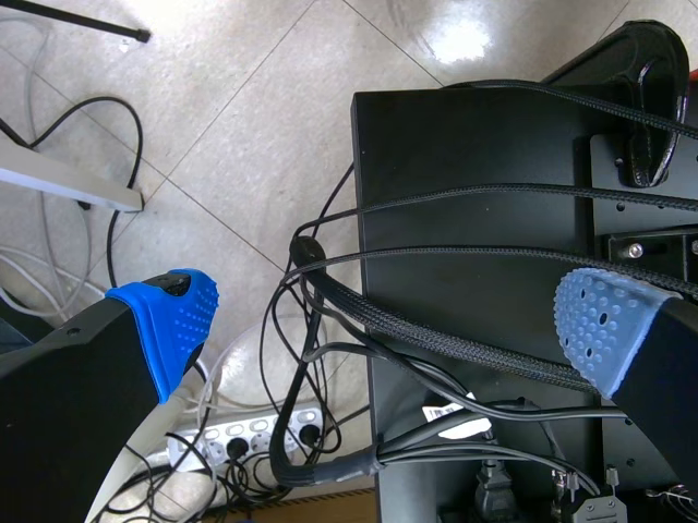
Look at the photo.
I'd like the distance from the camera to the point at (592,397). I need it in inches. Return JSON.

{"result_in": 11.9}

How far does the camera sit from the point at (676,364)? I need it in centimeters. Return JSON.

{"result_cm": 7.3}

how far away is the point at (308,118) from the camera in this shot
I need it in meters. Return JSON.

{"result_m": 0.778}

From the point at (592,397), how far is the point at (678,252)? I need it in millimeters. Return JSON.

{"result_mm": 114}

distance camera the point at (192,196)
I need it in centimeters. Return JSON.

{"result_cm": 77.2}

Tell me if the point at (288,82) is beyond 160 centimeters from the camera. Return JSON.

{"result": false}

